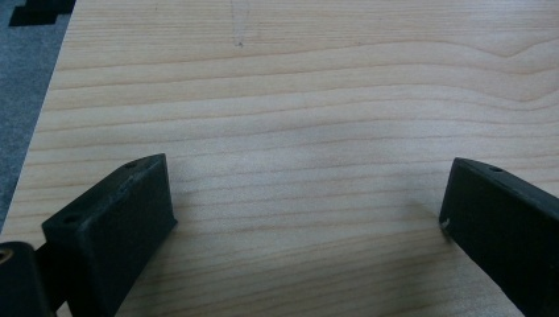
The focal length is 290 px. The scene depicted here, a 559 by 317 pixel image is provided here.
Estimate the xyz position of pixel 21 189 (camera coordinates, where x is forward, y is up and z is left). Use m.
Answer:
(0.102, -0.011, 0.092)

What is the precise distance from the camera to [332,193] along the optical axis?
104 mm

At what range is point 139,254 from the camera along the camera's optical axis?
0.070 metres

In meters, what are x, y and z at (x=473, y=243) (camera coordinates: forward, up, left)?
(0.079, -0.023, -0.054)

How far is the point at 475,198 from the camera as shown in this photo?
3.04 inches

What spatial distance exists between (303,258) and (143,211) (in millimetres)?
52

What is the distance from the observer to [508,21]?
14.1 centimetres

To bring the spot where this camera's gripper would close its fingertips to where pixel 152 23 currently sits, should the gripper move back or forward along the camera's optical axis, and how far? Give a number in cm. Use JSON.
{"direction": "forward", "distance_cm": 2.4}

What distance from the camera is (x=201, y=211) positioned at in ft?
0.329

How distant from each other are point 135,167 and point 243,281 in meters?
0.048

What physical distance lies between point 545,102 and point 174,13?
0.569 ft

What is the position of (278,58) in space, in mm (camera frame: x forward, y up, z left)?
(130, 45, 0)

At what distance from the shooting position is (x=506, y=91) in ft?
0.408

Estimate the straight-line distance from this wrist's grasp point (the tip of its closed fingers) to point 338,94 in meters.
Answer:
0.039

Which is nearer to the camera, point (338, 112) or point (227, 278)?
point (227, 278)

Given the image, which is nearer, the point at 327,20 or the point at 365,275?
the point at 365,275

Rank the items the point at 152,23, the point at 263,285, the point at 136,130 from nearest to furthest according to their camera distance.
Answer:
the point at 263,285, the point at 136,130, the point at 152,23

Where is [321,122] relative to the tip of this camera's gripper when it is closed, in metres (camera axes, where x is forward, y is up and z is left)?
(0.003, 0.022, -0.007)

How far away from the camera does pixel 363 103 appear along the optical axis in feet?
0.395

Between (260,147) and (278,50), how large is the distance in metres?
0.050

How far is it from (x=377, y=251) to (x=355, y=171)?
0.096 feet

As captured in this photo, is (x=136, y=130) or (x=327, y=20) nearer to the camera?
(x=136, y=130)

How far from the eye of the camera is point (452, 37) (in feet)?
0.448

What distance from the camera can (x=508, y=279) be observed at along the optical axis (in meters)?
0.070

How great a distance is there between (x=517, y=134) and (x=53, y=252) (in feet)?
0.511

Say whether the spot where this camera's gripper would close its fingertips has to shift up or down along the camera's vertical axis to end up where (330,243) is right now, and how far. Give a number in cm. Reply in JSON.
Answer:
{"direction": "down", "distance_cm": 2.1}

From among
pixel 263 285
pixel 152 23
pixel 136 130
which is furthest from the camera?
pixel 152 23
